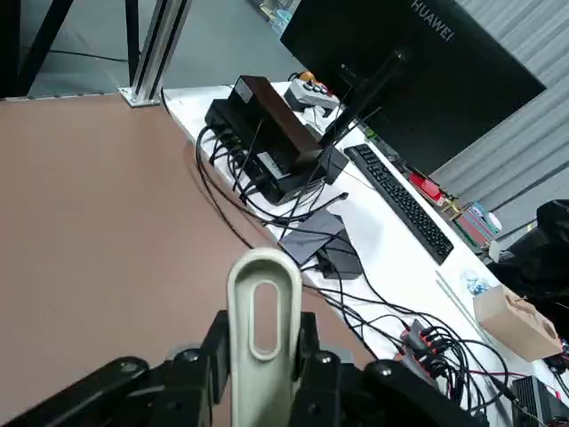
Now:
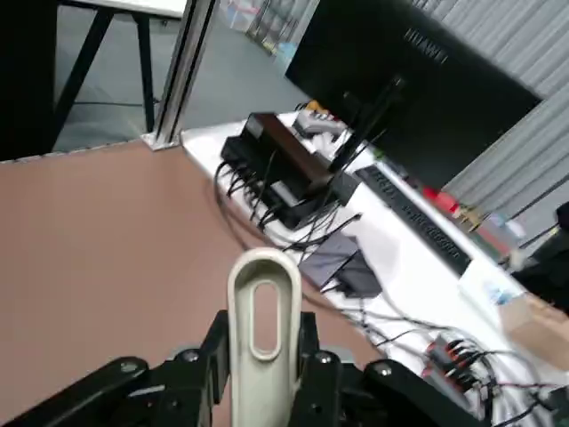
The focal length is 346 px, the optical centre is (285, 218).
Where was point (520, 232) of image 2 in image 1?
[499, 225]
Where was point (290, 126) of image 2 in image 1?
[281, 95]
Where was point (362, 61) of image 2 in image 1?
[363, 31]
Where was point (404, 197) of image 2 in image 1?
[392, 180]
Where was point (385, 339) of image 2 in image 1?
[362, 321]
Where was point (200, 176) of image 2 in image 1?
[181, 139]
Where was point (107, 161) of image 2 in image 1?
[78, 113]
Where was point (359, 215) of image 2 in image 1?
[345, 195]
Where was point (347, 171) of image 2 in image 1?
[336, 147]
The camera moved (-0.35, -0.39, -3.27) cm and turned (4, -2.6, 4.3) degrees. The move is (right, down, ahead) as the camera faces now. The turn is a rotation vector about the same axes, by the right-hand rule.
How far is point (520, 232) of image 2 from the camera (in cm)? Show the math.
Same point in image 1: (499, 225)
Lens distortion: small
Corrected for the turn = (499, 225) rotated by (-4, 2.6, -4.3) degrees = (523, 233)
Shift in x = 523 - 520 = 3 px, too small to triangulate
Depth ≈ 309.9 cm
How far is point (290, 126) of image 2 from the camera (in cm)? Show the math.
Same point in image 1: (281, 95)
Lens distortion: small
Corrected for the turn = (281, 95) rotated by (-4, 2.6, -4.3) degrees = (288, 122)
Shift in y = 122 - 126 = -4 px, too small to triangulate
Depth ≈ 112.3 cm
